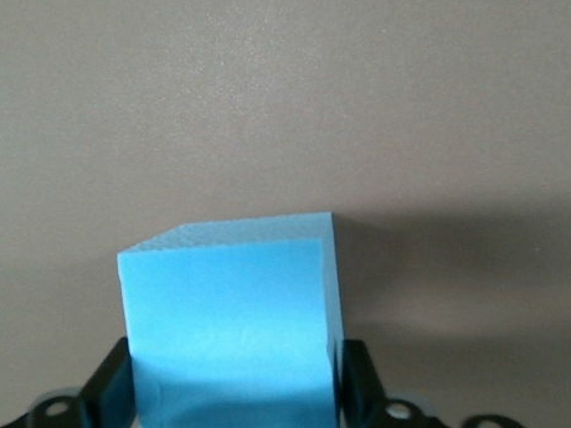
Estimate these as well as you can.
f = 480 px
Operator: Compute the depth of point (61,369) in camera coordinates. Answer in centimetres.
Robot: In camera coordinates, point (61,369) has a depth of 20.3 centimetres.
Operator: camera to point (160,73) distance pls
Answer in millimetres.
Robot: The distance between the lens and point (160,73) is 184 millimetres.
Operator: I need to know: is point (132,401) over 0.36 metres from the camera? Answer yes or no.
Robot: No
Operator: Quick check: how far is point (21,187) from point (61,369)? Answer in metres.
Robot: The straight-line distance between point (21,187) and point (61,369) is 0.078 metres.
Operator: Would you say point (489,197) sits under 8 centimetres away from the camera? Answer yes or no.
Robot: No
